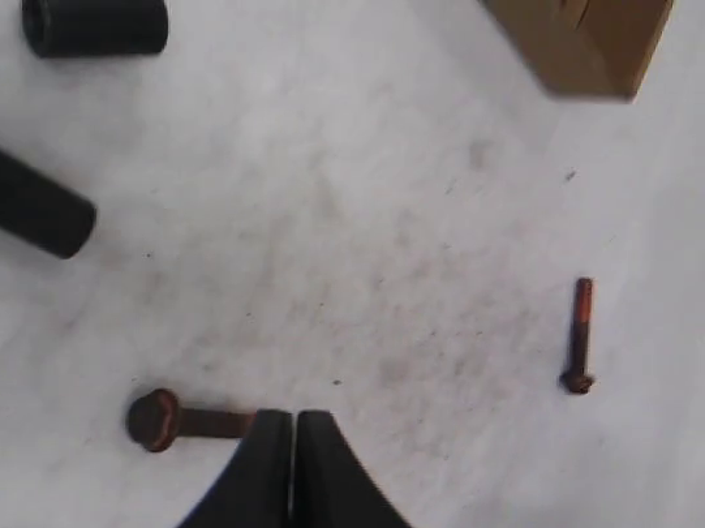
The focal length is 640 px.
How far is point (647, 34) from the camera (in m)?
0.305
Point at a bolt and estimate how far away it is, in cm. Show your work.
Location: (576, 378)
Endpoints: (578, 282), (578, 394)
Size in the image = 394 − 282 = 112 px
Actual size ≈ 7.4 cm
Depth = focal length × actual size / size in the image = 640 × 7.4 / 112 = 42.3 cm
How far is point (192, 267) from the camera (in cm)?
21.7
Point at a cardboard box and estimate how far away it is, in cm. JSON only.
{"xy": [584, 46], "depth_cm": 27.1}
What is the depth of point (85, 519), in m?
0.213
